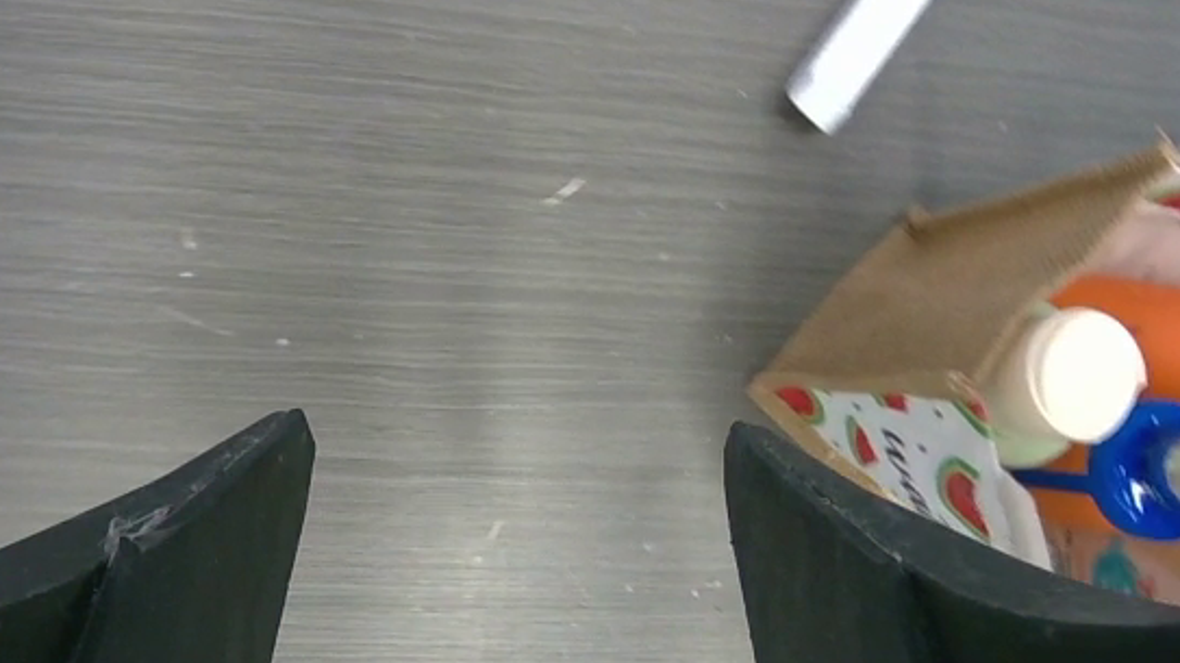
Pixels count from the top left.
Query: What gripper opening do I need for the white cap at <1072, 379>?
A: 3.3 inches B: 1.9 inches
Result: B
Query: Compute the depth of the white cap at <1072, 379> in camera coordinates.
A: 11.6 inches B: 22.5 inches
Result: A
